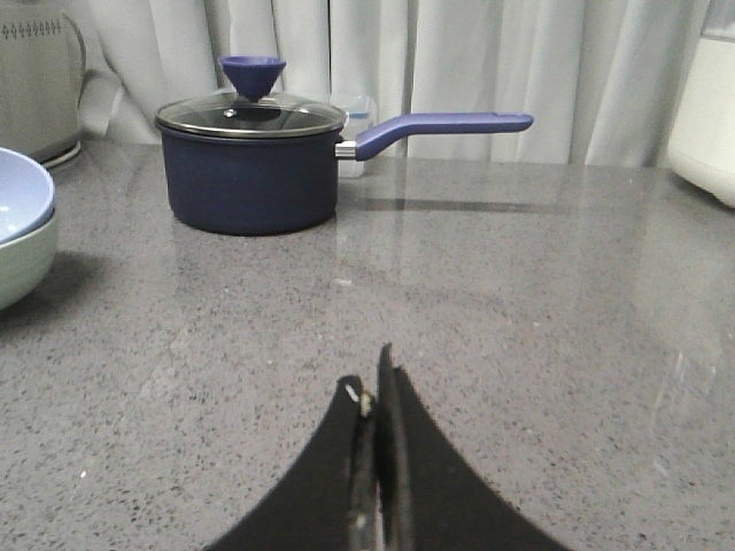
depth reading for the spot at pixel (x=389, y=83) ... 0.73m
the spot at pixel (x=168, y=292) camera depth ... 0.39m
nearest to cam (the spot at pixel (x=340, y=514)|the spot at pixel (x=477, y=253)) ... the spot at pixel (x=340, y=514)
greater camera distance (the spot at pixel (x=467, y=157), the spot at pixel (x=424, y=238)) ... the spot at pixel (x=467, y=157)
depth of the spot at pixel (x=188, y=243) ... 0.47m
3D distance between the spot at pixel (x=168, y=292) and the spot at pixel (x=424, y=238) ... 0.22m
